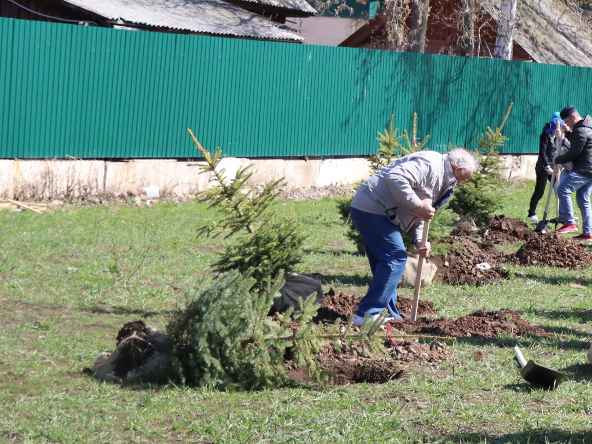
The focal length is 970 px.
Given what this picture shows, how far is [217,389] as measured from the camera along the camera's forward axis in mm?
5928

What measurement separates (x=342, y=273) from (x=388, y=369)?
12.1 feet

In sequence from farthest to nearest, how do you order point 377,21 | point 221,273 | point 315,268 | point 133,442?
point 377,21, point 315,268, point 221,273, point 133,442

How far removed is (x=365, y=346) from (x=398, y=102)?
12.5 m

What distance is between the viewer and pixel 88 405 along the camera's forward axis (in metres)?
5.50

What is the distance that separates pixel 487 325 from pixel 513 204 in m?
9.31

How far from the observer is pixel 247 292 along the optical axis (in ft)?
19.7

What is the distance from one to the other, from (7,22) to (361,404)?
30.5ft

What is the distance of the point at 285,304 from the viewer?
7.54 metres

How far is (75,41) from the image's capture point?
45.4ft

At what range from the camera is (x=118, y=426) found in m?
5.19

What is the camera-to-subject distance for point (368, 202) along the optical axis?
23.2 feet

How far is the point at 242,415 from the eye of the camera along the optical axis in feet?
17.7

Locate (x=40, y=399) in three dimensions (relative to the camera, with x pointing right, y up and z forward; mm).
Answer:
(-1409, -981, 5562)

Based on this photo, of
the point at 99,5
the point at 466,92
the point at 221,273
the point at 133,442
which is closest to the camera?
the point at 133,442

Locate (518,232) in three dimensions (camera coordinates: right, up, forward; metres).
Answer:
(2.89, -0.14, 12.37)

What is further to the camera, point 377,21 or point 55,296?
point 377,21

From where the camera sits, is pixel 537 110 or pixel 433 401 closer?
pixel 433 401

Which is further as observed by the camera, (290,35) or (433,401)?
(290,35)

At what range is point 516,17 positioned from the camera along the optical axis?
2359cm

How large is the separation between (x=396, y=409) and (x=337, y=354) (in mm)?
935

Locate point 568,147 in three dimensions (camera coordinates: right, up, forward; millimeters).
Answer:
(3740, 1016, 13026)

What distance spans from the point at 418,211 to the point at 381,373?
4.11 ft
